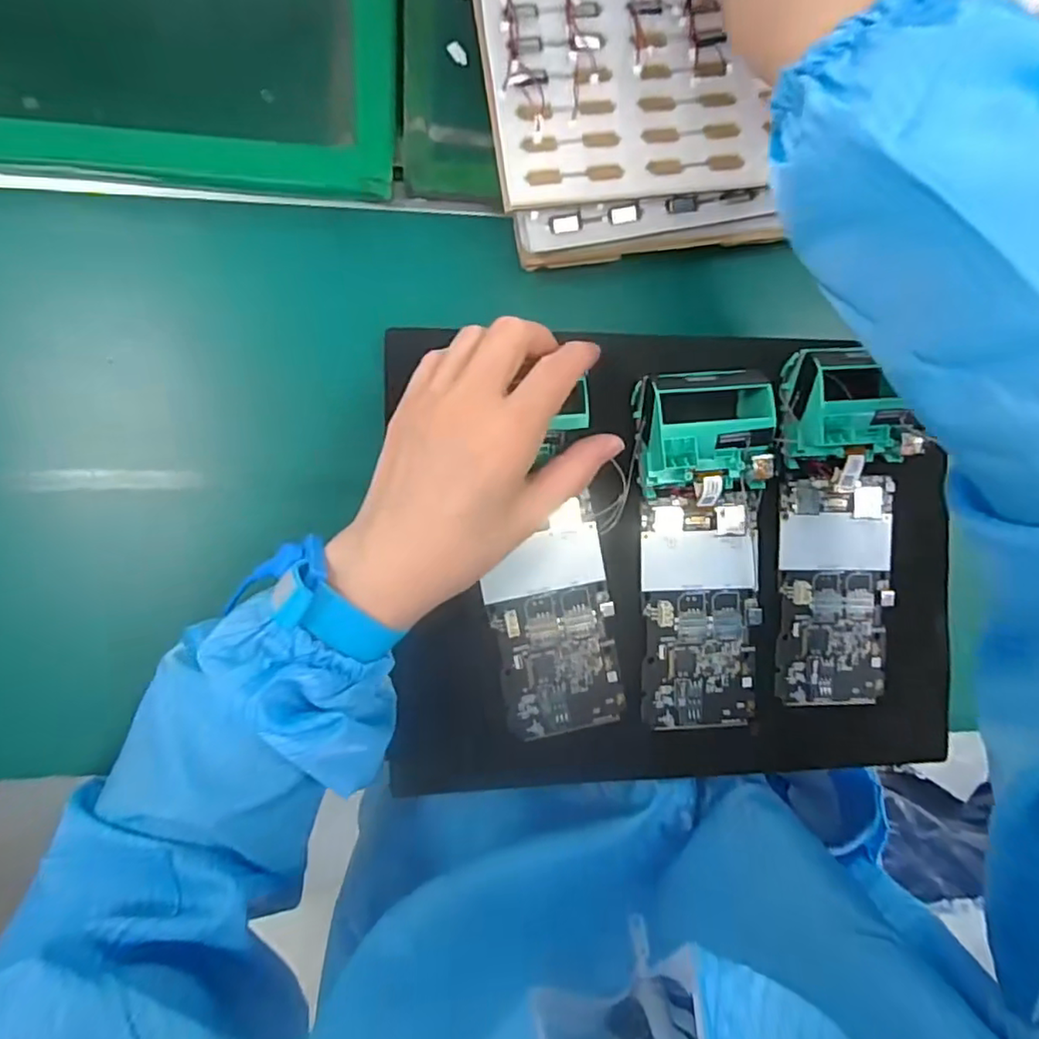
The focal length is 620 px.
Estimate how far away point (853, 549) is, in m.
0.319
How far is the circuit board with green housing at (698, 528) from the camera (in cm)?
32.9
